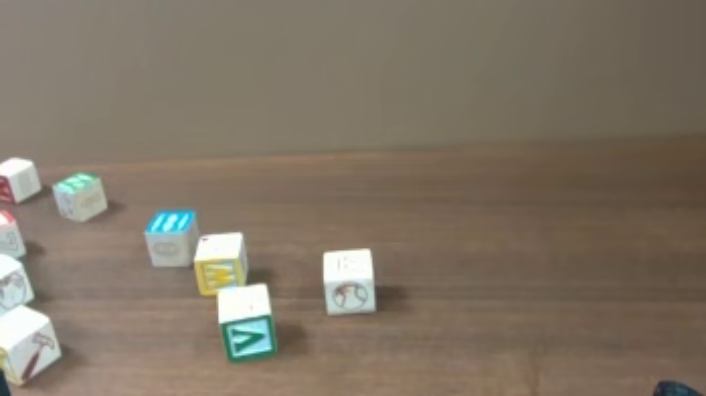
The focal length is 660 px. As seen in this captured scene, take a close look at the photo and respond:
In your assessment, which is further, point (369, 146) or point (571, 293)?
point (369, 146)

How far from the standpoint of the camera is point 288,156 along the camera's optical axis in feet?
2.060

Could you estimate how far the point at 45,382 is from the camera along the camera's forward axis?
37.3 centimetres

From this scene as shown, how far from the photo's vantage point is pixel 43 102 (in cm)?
62.5

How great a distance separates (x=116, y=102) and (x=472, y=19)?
34.2 centimetres

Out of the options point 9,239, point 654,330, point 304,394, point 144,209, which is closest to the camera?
point 304,394

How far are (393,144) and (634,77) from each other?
0.221 m

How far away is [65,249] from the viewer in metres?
0.503

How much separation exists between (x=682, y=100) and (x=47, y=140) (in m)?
0.604

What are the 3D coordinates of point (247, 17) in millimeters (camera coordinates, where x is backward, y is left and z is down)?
(-576, 94, -161)

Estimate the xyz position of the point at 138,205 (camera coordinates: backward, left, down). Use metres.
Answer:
(-0.561, 0.186, 0.006)

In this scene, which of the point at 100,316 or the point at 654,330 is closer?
the point at 654,330

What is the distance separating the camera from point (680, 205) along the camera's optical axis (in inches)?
19.46

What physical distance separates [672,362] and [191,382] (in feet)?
0.849

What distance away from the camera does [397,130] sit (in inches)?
24.41

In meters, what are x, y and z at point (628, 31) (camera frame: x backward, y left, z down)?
(-0.565, -0.235, -0.143)

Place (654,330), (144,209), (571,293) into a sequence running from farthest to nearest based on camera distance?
(144,209)
(571,293)
(654,330)

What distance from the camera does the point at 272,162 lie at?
2.024 ft

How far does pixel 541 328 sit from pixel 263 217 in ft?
0.775

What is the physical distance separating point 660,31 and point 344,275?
0.366 meters

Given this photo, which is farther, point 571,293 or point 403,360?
point 571,293

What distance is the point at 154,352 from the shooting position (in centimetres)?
39.0

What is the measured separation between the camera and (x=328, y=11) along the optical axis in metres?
0.569
